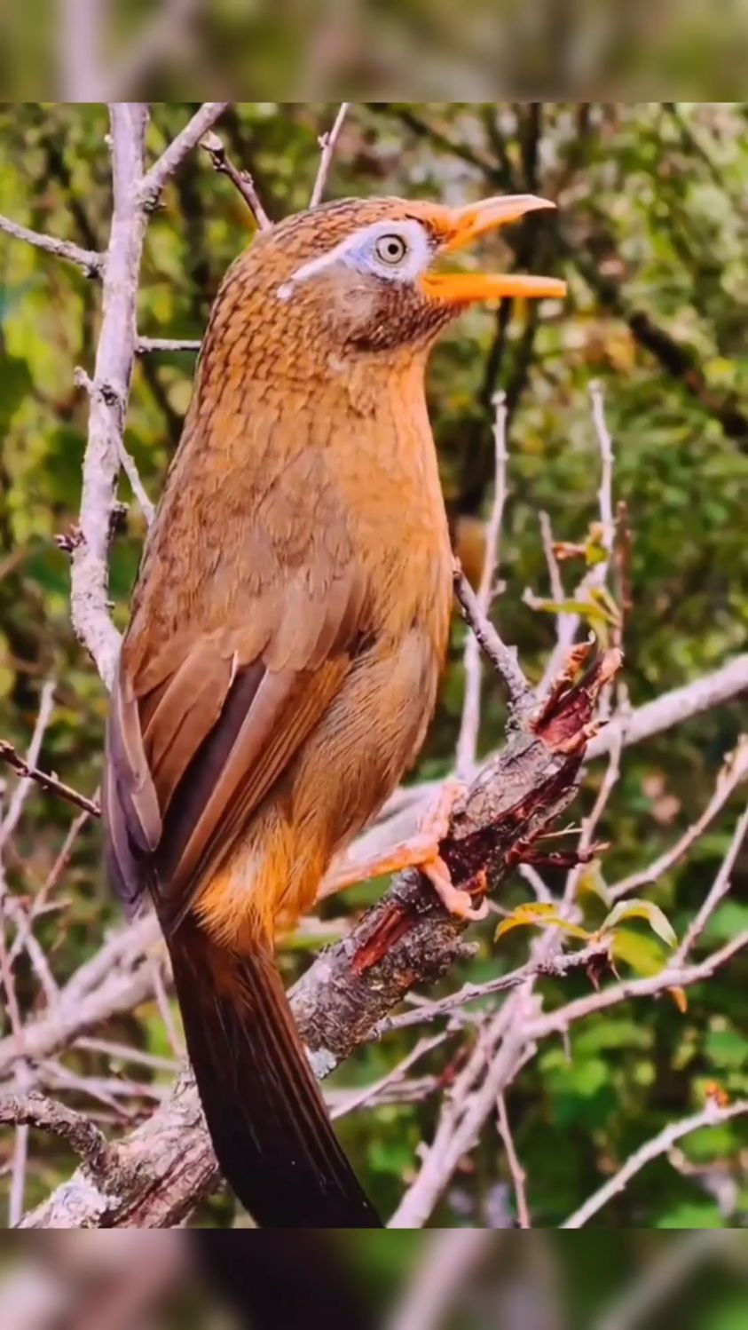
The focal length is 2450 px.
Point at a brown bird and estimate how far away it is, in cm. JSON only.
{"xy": [288, 649], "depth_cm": 48.1}
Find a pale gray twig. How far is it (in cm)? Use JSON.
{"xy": [484, 603], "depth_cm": 55.2}
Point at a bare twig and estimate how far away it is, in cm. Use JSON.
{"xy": [111, 394], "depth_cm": 55.2}
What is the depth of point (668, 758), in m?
0.598
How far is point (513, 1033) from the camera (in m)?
0.566
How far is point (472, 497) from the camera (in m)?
0.568
